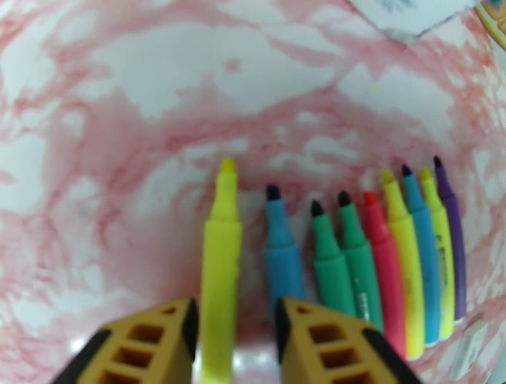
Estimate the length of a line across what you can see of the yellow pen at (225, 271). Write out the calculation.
Actual size ≈ 1.5 cm
Edge pixels: (202, 270), (240, 272)
Size in the image = √((240 - 202)² + (272 - 270)²) = 38 px
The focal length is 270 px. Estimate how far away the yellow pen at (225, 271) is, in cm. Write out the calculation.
Depth = focal length × actual size / size in the image = 270 × 1.5 / 38 = 10.7 cm
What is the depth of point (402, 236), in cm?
10.8
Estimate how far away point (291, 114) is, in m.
0.12
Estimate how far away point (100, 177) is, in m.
0.11
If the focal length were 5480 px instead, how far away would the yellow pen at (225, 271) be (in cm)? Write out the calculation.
Depth = focal length × actual size / size in the image = 5480 × 1.5 / 38 = 216.3 cm
